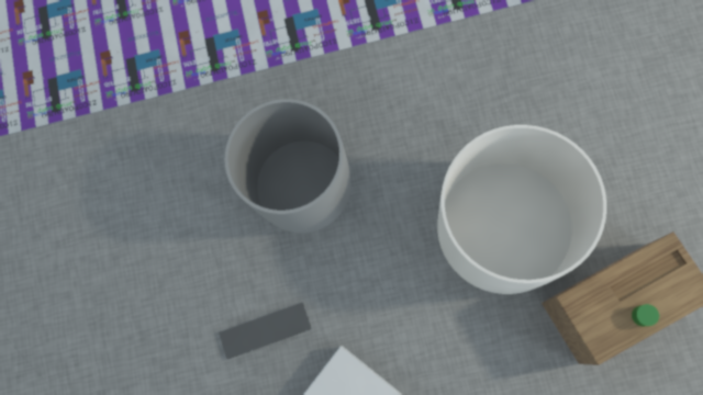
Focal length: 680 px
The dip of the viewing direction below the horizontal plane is 76°.
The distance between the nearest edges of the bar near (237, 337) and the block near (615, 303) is 19.8 centimetres.
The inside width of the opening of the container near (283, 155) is 8.8 centimetres.
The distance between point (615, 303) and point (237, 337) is 31.2 centimetres.
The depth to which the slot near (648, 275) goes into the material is 0.4 centimetres.
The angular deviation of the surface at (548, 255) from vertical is 90°.
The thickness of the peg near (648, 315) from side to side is 1.6 centimetres.
